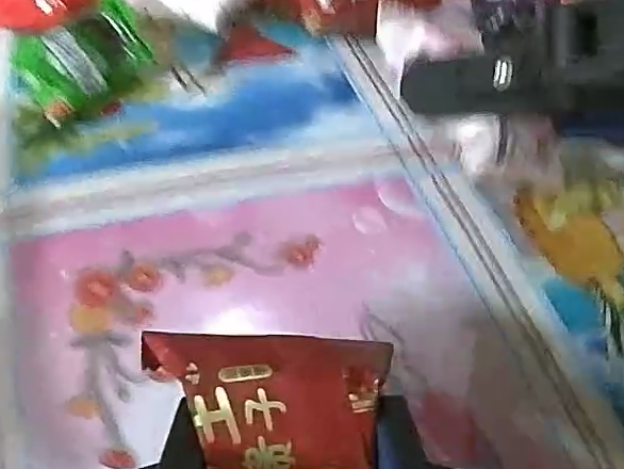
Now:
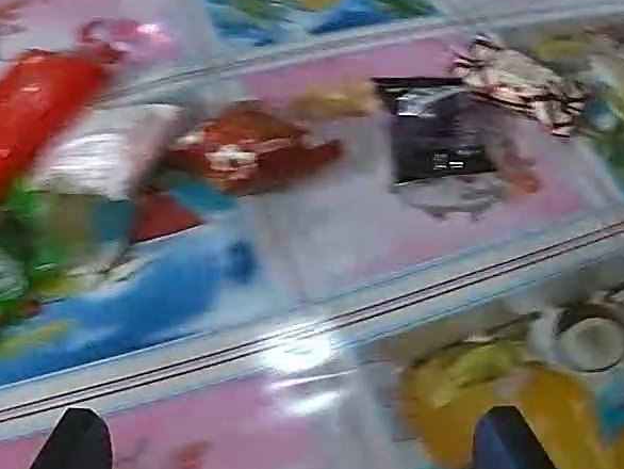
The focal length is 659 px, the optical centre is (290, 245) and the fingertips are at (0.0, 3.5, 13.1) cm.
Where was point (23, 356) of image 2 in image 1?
[96, 152]
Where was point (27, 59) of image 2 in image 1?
out of view
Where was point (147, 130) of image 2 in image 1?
out of view
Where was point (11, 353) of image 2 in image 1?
[80, 149]
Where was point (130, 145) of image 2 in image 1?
out of view
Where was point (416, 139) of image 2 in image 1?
[501, 13]
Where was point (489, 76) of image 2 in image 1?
out of view
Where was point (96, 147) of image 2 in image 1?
out of view
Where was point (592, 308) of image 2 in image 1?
out of view
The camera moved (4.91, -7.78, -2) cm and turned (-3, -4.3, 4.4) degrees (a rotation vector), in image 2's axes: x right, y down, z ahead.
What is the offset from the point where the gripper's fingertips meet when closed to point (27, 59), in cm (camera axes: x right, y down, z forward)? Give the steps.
Match in image 1: out of view, so can't triangulate
Depth by eye ≈ 30.4 cm
Right of the camera ≈ -13.3 cm
Down from the camera ≈ -9.4 cm
Offset = (right, down, depth) − fingertips = (-13.3, -9.4, 30.4) − (0.0, 3.5, 13.1) = (-13.3, -12.9, 17.3) cm
Between the fingers? no
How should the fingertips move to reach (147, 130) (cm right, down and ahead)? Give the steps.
Match in image 1: out of view, so can't triangulate
Depth by eye ≈ 26.0 cm
Right of the camera ≈ -5.8 cm
Down from the camera ≈ -4.7 cm
Offset = (right, down, depth) − fingertips = (-5.8, -4.7, 26.0) − (0.0, 3.5, 13.1) = (-5.8, -8.2, 12.9) cm
Between the fingers? no
